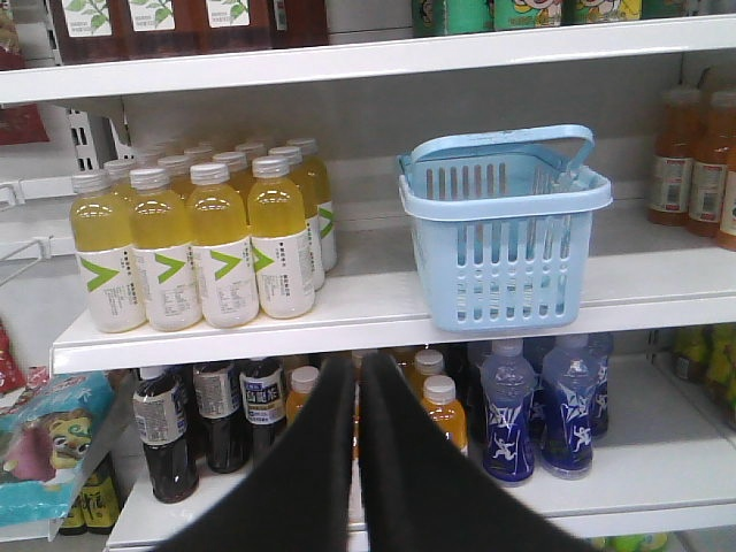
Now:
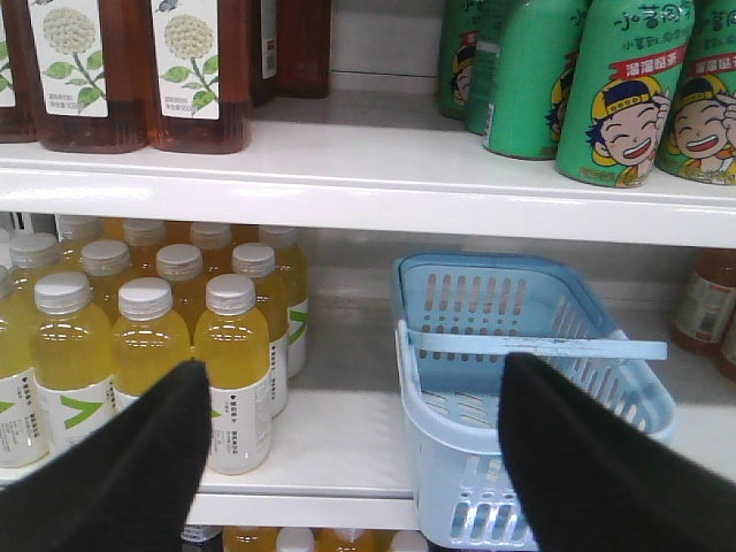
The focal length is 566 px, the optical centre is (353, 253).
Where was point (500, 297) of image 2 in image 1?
[487, 179]
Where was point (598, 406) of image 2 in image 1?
on the gripper
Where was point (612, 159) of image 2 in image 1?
[527, 6]
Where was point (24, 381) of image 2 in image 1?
[125, 254]
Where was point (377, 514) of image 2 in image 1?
[404, 332]
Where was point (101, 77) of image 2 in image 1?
[169, 1]
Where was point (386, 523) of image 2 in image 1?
[412, 338]
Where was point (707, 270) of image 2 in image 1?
[664, 149]
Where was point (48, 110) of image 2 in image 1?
[135, 29]
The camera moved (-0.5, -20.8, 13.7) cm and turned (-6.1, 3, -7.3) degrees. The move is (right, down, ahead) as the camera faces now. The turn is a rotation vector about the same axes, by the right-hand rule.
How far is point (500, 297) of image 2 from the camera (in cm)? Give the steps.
In image 1: (487, 179)
Lens distortion: small
With the camera's turn undone = (487, 179) rotated by (6.1, -3, 7.3) degrees = (470, 134)
Shift in y = 134 - 297 = -163 px
Pixels from centre = 134 - 253 = -119 px
Depth = (focal length * move down - pixels from centre * move ahead) / shift = (566 * (-20.8) - (-119) * 13.7) / (-163) = (-11772.8 - (-1630.3)) / (-163) = -10142.5 / (-163) = 62.2 cm
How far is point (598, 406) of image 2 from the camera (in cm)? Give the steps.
In image 1: it moves with the camera, so can't triangulate
Estimated depth ≈ 9.6 cm
